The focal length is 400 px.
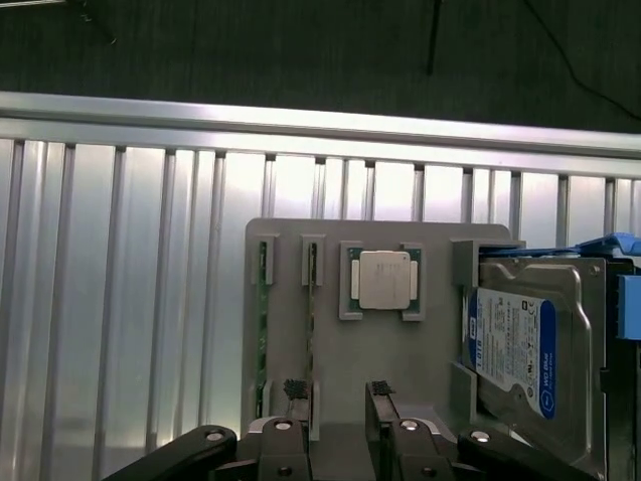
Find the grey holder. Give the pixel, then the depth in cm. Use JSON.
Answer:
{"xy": [380, 353], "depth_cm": 30.2}

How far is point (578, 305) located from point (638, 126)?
141.2 cm

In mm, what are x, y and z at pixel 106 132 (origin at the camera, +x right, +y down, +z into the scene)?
(-170, -86, 312)

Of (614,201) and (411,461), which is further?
(614,201)

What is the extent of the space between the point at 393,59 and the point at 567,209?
3.343 feet

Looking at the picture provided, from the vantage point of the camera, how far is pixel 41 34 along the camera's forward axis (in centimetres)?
115.5

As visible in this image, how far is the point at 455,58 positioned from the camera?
3.966 ft

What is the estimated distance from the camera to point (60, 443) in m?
0.30

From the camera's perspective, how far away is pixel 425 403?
30.3 centimetres

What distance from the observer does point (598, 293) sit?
6.49 inches

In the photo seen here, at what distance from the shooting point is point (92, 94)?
1.15 meters

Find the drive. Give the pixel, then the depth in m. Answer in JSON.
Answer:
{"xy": [516, 346], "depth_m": 0.223}

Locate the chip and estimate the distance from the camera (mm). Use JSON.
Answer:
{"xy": [385, 280], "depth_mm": 292}

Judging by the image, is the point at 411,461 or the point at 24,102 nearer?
the point at 411,461

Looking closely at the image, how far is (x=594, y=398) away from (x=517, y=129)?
0.23 meters

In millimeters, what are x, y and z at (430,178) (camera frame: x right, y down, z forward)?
(88, -50, 319)

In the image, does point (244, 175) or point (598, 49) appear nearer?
point (244, 175)

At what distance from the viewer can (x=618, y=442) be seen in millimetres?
159

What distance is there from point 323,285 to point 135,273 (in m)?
0.15

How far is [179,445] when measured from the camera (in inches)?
3.60

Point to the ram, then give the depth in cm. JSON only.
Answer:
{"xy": [311, 321], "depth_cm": 29.6}
